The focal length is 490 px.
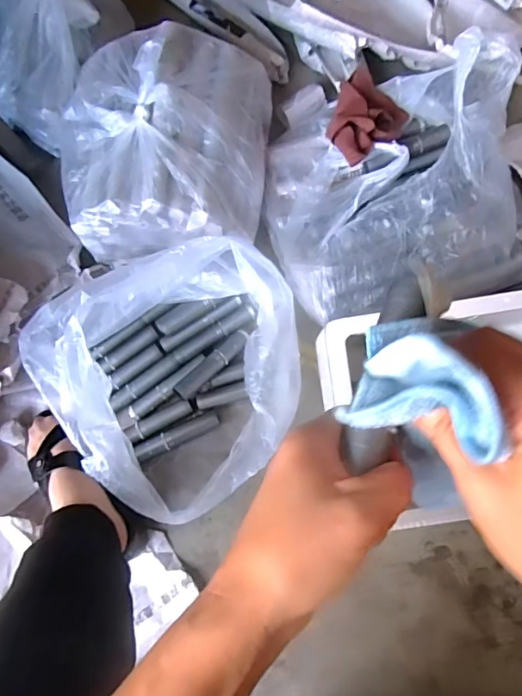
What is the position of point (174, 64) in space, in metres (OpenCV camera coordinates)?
(-0.117, -0.385, 0.662)

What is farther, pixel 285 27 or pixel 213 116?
pixel 285 27

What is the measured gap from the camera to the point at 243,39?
767 millimetres

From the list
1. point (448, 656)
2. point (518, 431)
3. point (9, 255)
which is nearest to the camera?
point (518, 431)

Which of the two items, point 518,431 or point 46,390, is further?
point 46,390

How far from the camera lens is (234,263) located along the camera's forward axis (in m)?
0.65

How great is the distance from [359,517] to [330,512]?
0.041ft

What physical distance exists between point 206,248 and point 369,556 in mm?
477

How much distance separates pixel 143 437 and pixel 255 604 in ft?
1.63

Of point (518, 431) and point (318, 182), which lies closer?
point (518, 431)

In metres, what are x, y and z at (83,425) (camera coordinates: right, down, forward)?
(-0.198, 0.087, 0.545)

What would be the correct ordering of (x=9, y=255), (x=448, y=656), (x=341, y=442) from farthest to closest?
(x=9, y=255) → (x=448, y=656) → (x=341, y=442)

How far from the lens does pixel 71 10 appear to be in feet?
2.23

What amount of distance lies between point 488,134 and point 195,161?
1.296 feet

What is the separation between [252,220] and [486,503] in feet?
1.81

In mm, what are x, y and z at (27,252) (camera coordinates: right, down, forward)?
(-348, -142, 728)

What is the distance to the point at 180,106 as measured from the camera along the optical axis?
639mm

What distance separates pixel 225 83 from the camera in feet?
2.27

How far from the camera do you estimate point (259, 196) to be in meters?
0.69

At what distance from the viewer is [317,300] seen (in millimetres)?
647

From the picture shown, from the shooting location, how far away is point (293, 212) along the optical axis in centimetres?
68.7

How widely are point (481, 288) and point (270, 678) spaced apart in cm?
59.4

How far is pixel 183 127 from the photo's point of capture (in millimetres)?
646
